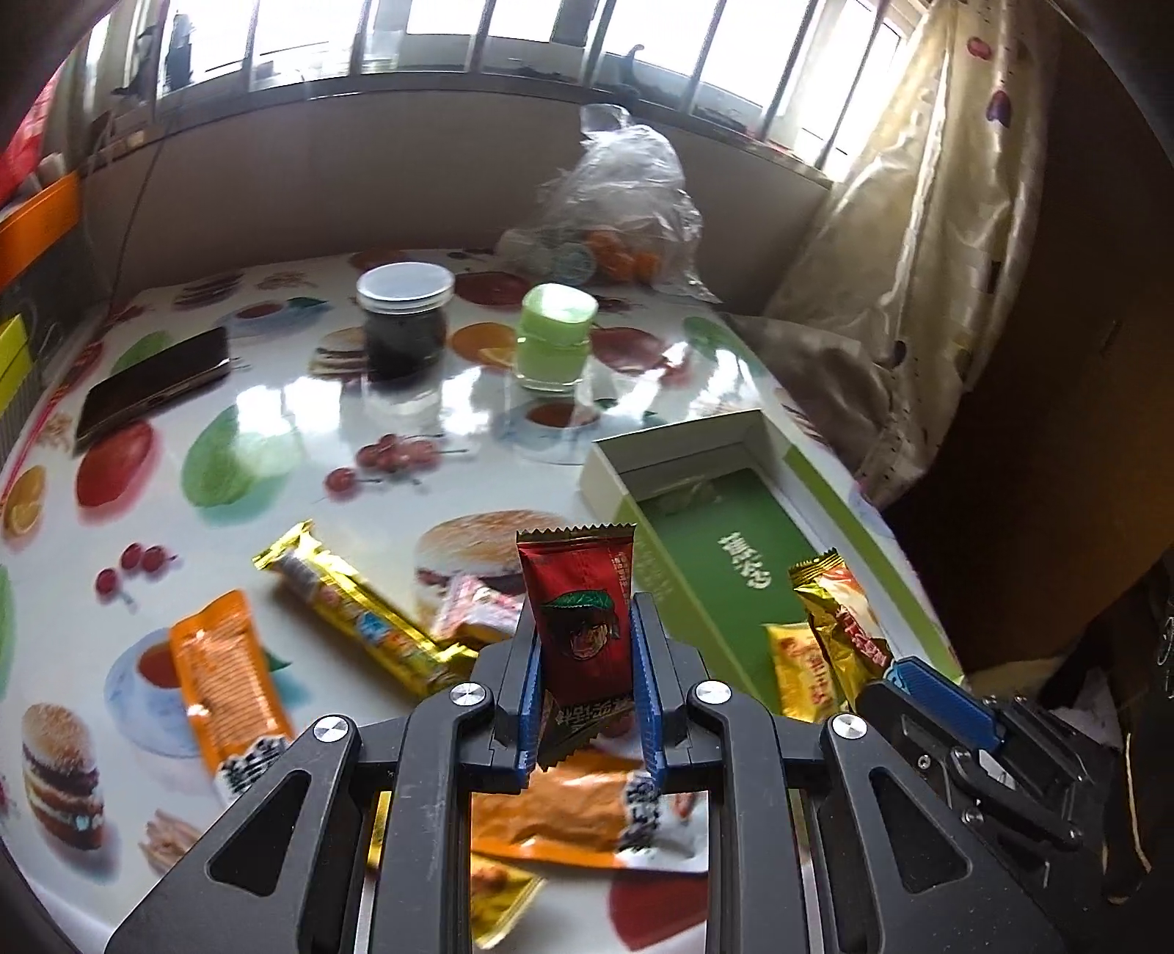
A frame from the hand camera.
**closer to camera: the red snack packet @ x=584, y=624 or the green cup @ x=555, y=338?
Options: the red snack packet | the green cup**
the red snack packet

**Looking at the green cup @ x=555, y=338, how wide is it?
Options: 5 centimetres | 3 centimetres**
5 centimetres

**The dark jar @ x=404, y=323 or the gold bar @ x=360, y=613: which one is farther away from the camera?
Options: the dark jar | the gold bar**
the dark jar

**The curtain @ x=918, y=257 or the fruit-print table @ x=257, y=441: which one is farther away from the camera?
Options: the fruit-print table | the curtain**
the curtain

